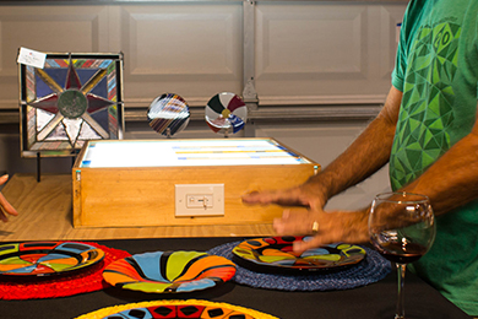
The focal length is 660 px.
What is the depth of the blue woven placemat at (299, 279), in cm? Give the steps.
Edges: (209, 253), (390, 262)
Physical size ≈ 33.9 cm
Apparent size = √((390 - 209)² + (262 - 253)²) = 181 px
Depth = focal length × physical size / apparent size = 660 × 33.9 / 181 = 123.6 cm
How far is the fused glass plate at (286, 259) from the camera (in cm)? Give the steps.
Edges: (232, 249), (364, 257)
Physical size ≈ 26.8 cm
Apparent size = √((364 - 232)² + (257 - 249)²) = 132 px
Depth = focal length × physical size / apparent size = 660 × 26.8 / 132 = 134.0 cm
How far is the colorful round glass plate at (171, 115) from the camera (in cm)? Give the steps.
Edges: (168, 92), (168, 137)
Physical size ≈ 16.5 cm
Apparent size = 137 - 92 = 45 px
Depth = focal length × physical size / apparent size = 660 × 16.5 / 45 = 242.0 cm
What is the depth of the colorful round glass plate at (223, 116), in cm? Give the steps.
Edges: (226, 91), (226, 136)
Physical size ≈ 16.6 cm
Apparent size = 136 - 91 = 45 px
Depth = focal length × physical size / apparent size = 660 × 16.6 / 45 = 243.5 cm
